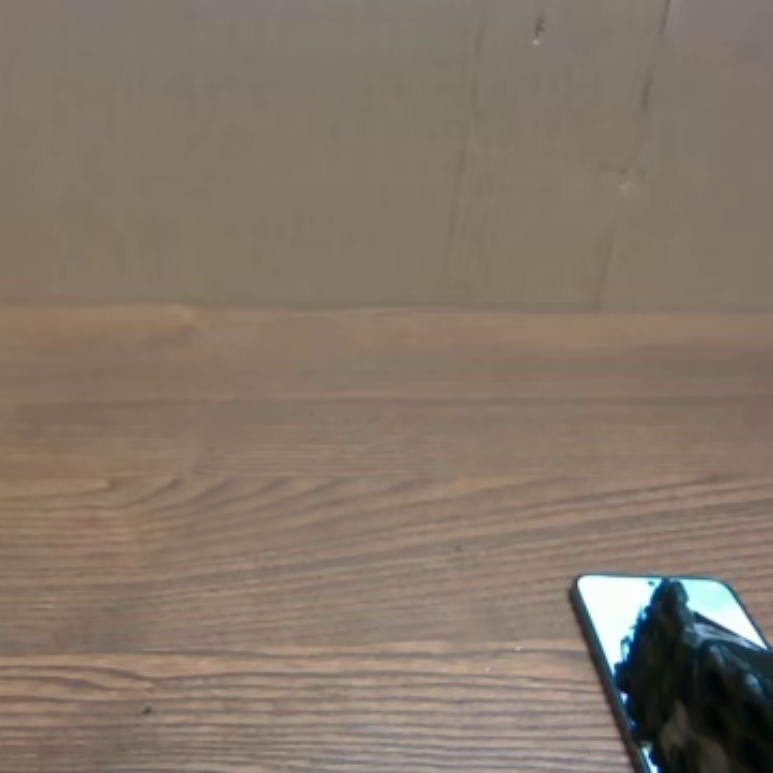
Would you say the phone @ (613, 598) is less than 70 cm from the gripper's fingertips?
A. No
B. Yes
B. Yes

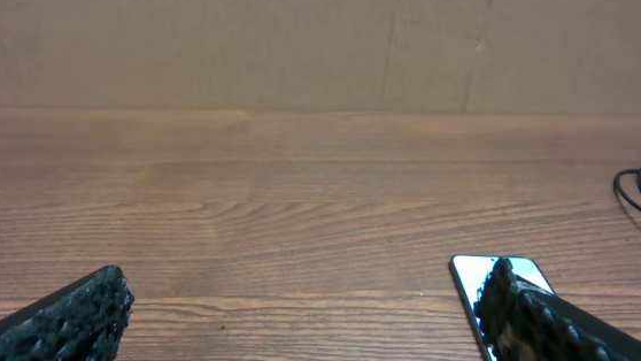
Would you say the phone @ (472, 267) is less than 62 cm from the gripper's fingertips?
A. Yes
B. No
A. Yes

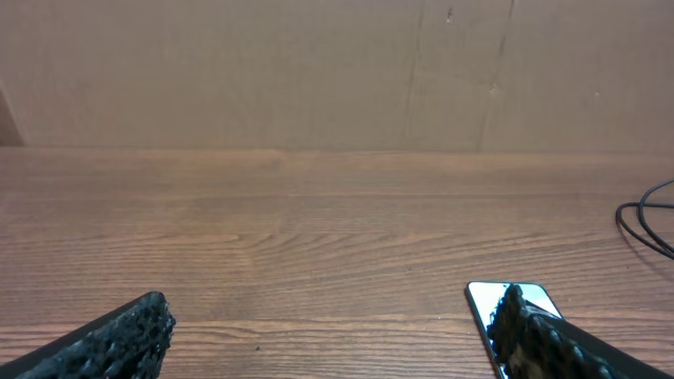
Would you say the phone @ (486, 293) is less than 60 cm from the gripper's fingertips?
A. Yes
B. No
A. Yes

